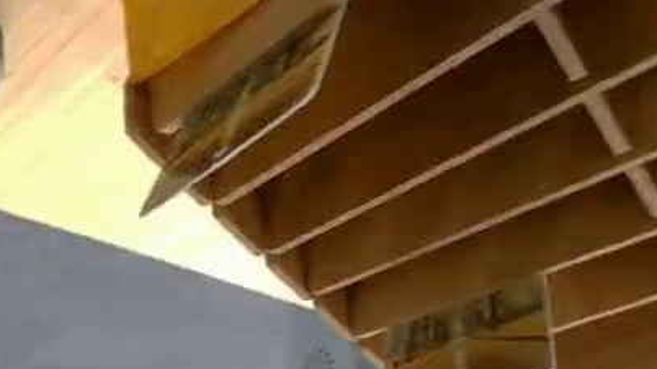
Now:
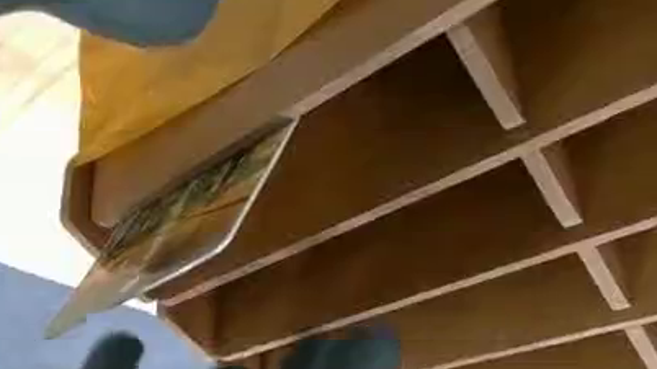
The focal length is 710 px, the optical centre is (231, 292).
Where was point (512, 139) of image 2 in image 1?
[525, 3]
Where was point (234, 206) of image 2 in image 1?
[306, 74]
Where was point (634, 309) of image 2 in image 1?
[635, 150]
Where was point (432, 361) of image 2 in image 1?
[461, 226]
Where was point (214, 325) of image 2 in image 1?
[262, 219]
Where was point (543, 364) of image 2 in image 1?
[555, 223]
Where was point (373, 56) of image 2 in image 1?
out of view
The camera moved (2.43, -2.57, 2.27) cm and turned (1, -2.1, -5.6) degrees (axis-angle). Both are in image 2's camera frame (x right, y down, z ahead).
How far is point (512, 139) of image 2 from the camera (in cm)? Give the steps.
Match in image 1: (525, 3)
Lens distortion: small
Without the rotation = (525, 3) rotated by (-1, 2.1, 5.6) degrees = (581, 44)
Disparity in y = 44 - 139 = -95 px
Pixels from centre = 44 - 292 = -248 px
Depth = (focal length · move down - pixels from centre · move ahead) / disparity = (710 · (-2.57) - (-248) · 2.27) / (-95) = (-1824.7 - (-562.96)) / (-95) = -1261.74 / (-95) = 13.3 cm
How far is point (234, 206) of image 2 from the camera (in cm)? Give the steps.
Match in image 1: (306, 74)
Lens distortion: small
Without the rotation = (306, 74) rotated by (-1, 2.1, 5.6) degrees = (352, 96)
Disparity in x = 352 - 234 = 118 px
Pixels from centre = 352 - 231 = 121 px
Depth = (focal length · move right - pixels from centre · move ahead) / disparity = (710 · 2.43 - 121 · 2.27) / 118 = (1725.3 - 274.67) / 118 = 1450.63 / 118 = 12.3 cm
